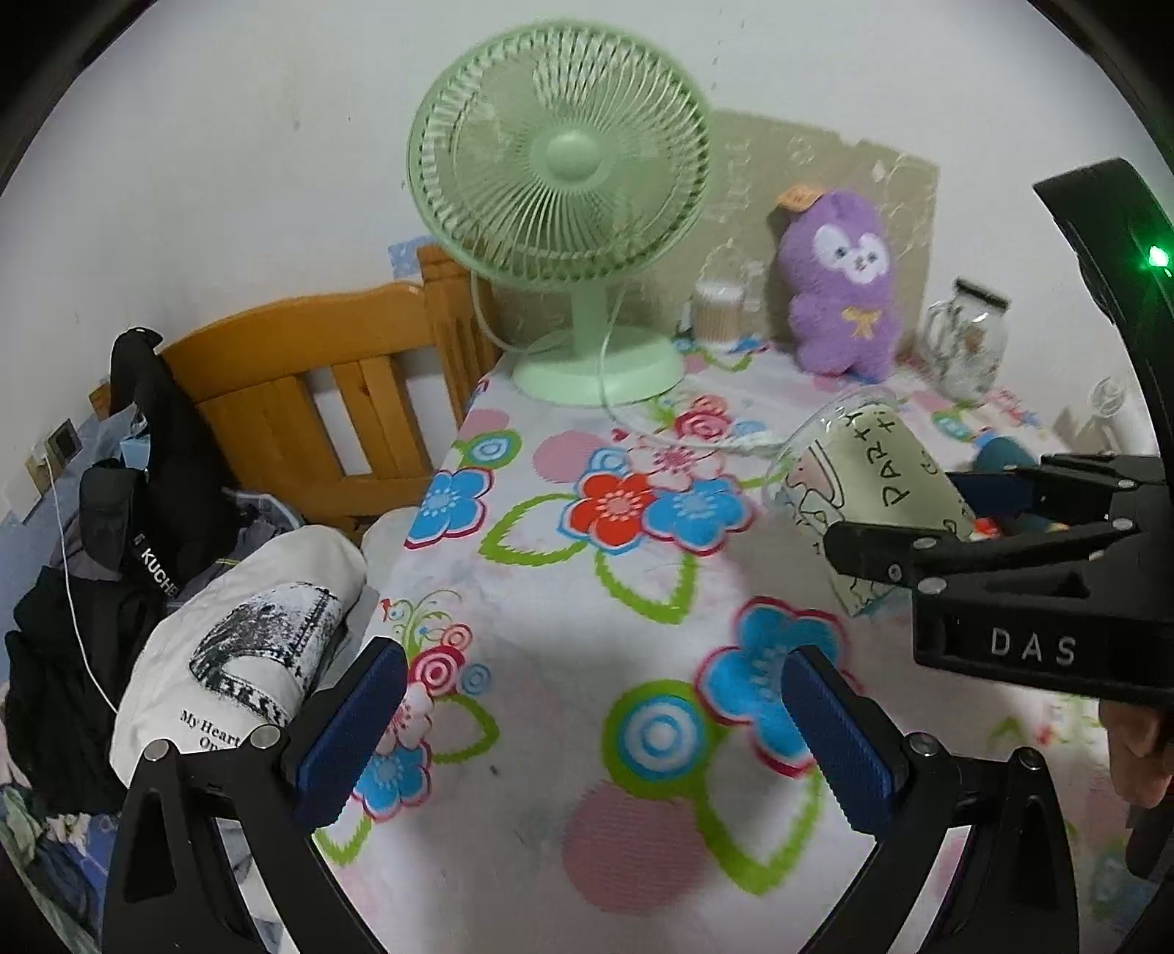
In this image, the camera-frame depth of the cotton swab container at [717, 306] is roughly 44.0 cm.
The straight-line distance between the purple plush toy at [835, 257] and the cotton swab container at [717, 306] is 14.5 cm.
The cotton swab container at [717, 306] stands 7.2 cm high.
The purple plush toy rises 18.5 cm from the tabletop.
